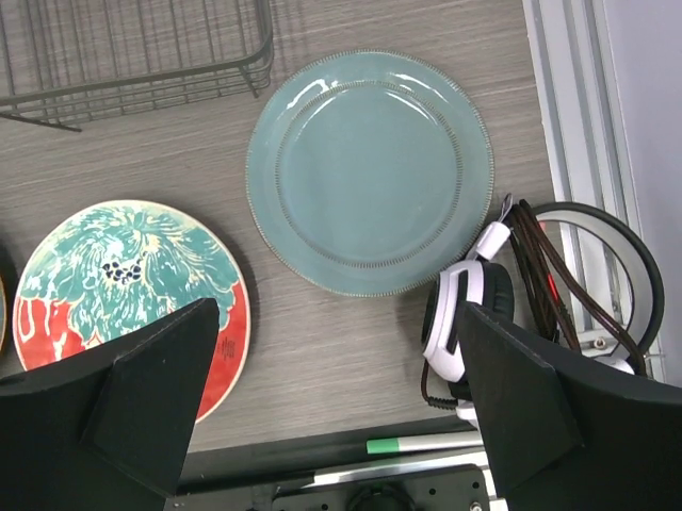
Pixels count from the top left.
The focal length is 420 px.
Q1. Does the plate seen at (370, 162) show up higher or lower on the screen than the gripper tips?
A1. Higher.

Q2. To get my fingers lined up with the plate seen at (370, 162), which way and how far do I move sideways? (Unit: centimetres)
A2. Right: 2.7 cm.

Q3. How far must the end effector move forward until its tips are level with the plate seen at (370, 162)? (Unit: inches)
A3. 9.2 in.

